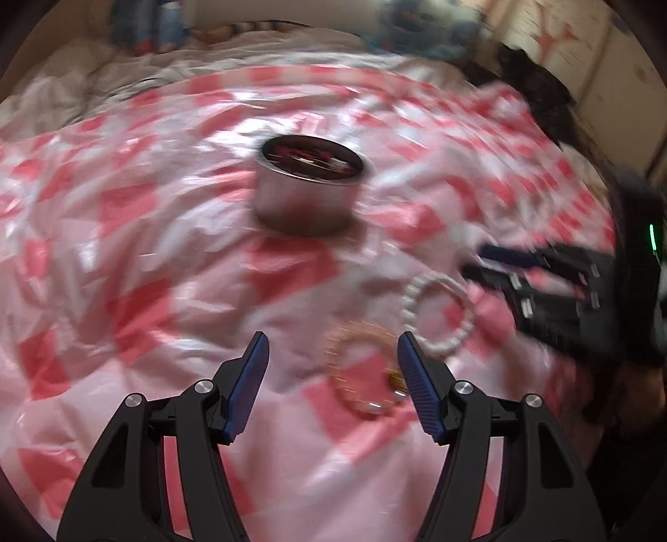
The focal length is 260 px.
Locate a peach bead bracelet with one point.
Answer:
(362, 372)

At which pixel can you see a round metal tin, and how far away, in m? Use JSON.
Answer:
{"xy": [309, 186], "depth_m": 0.165}

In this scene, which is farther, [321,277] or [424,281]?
[424,281]

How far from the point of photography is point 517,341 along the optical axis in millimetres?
157

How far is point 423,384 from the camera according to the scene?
8.1 cm

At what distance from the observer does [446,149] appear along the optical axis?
0.285 metres

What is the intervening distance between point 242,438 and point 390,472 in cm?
8.3

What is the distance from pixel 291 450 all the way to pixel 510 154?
2.063 feet

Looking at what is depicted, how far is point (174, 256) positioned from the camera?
0.153m

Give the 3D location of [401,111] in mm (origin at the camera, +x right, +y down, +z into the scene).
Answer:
(146, -334, 448)

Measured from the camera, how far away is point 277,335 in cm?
14.6

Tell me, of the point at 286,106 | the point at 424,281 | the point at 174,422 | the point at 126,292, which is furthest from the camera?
the point at 286,106

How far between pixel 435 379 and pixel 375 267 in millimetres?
103

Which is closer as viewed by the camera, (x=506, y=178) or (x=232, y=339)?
(x=232, y=339)

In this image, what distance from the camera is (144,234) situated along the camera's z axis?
0.146 m

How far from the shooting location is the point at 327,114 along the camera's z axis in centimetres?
33.1

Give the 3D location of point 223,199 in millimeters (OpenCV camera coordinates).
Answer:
(-89, -60, 193)

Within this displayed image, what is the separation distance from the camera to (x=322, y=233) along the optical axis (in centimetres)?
19.6

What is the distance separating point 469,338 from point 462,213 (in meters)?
0.132

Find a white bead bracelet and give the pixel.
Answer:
(437,314)
